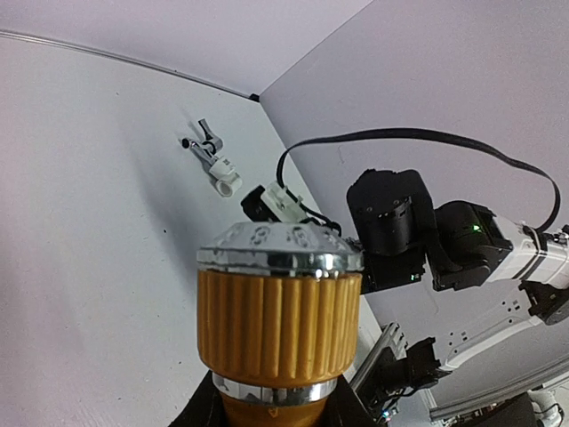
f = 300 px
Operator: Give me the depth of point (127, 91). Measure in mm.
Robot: 450 mm
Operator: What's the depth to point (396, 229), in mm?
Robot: 229 mm
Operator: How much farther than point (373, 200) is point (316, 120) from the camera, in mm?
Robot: 552 mm
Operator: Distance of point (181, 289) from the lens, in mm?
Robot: 348 mm
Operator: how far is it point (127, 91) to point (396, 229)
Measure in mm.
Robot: 468 mm
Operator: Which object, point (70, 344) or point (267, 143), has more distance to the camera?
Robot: point (267, 143)
